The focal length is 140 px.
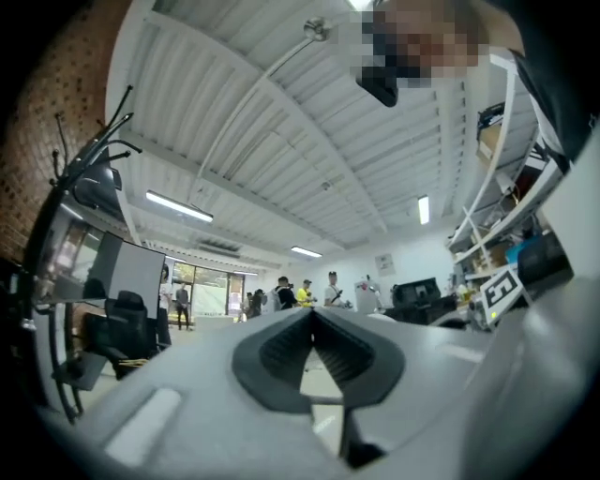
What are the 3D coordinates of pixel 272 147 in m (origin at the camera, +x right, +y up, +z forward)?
(-0.404, 1.082, 1.493)

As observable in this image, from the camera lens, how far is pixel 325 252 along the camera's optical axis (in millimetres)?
4565

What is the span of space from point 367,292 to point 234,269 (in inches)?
165.05

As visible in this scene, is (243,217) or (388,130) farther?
(243,217)

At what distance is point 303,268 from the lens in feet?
15.87

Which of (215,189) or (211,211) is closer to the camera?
(215,189)

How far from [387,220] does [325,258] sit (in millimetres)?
2155

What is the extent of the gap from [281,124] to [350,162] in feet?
3.29

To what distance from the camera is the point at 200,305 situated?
3694mm

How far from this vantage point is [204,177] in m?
1.58

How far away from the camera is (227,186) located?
1824mm

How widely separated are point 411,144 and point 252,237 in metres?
3.70

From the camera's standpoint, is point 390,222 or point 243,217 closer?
point 243,217

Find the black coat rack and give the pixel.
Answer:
(66, 181)

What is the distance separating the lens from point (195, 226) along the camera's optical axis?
2562mm

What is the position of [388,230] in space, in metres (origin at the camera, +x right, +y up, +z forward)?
(2.176, 0.210, 3.424)

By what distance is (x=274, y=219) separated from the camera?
286.2 cm

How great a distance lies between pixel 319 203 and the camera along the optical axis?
8.262ft
